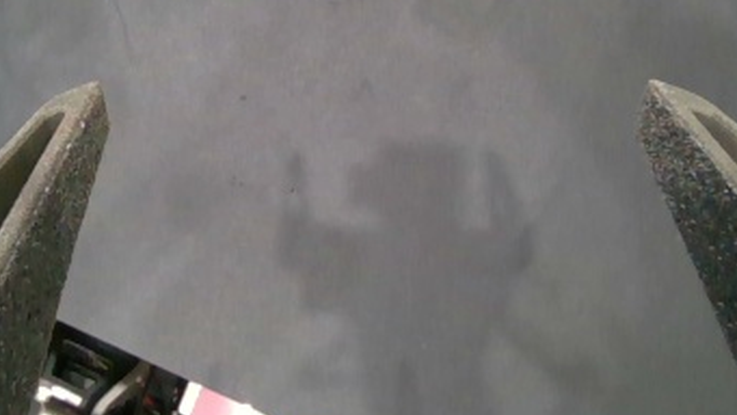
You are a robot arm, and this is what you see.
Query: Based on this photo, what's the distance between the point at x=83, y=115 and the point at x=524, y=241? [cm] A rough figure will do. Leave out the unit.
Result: 30
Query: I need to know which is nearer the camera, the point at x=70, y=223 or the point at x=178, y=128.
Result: point at x=70, y=223
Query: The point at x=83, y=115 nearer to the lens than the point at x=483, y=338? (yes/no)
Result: Yes.
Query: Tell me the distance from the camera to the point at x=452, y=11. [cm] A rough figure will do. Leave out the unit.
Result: 37
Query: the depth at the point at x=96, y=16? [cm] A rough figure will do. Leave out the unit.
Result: 38
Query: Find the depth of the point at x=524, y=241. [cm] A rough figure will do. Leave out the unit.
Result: 38
